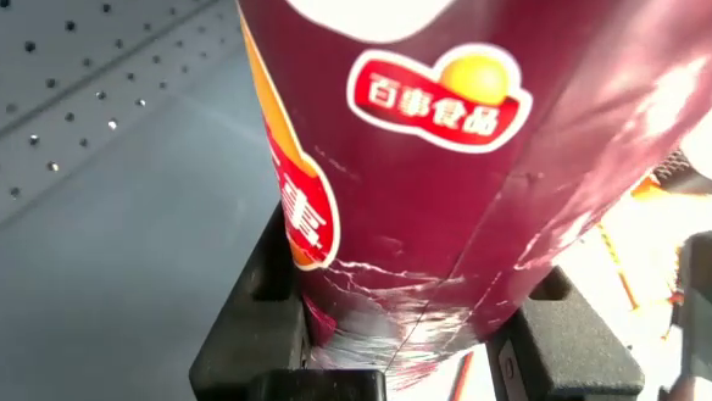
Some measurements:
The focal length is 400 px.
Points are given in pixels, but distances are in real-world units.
Query: Measure pixel (22,40) to pixel (222,209), straight line.
Result: 0.126 m
Query: Measure pixel (268,198) to pixel (131,161), straight line.
Result: 0.088 m
Query: Measure pixel (4,316) to pixel (10,266), straight line.
Result: 0.026 m
Query: What's the camera's distance to pixel (268,198)?
Result: 0.272 m
Query: Pixel (122,131) — depth?
Result: 0.252 m
Query: What's the depth of pixel (222,209) in this frame?
Result: 0.256 m
Query: how far away is pixel (22,40) from the camera in this shot
Result: 0.175 m
Query: Measured from the camera, is pixel (131,161) farther than pixel (10,266)? (yes/no)
Result: Yes
